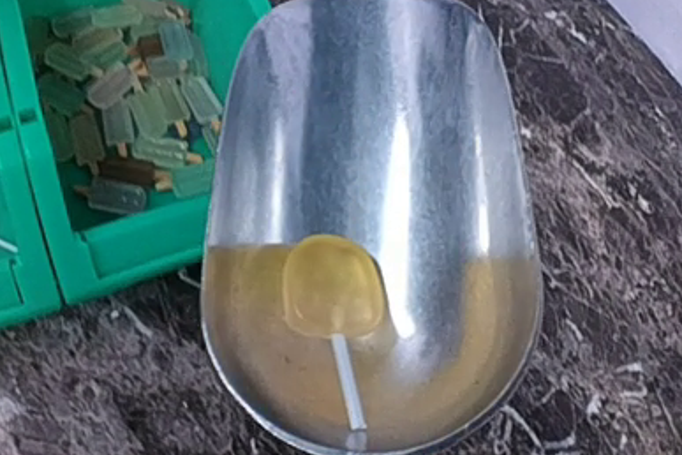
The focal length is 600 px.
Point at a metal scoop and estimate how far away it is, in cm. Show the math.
Pixel: (370, 133)
Endpoints: (203, 296), (540, 296)
Apparent size = 540 − 203 = 337 px
Physical size ≈ 5.5 cm
Depth = focal length × physical size / apparent size = 600 × 5.5 / 337 = 9.8 cm
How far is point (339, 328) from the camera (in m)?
0.092
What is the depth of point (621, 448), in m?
0.308
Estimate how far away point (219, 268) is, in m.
0.098
